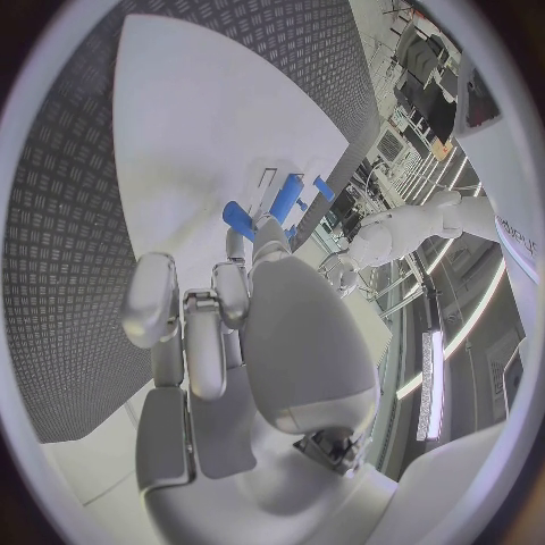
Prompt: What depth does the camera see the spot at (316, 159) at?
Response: 22 centimeters

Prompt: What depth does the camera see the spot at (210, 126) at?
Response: 8 centimeters

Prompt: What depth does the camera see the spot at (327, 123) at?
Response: 17 centimeters

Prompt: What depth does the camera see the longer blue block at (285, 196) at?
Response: 17 centimeters

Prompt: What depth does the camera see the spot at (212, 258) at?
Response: 19 centimeters

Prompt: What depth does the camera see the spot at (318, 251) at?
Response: 127 centimeters

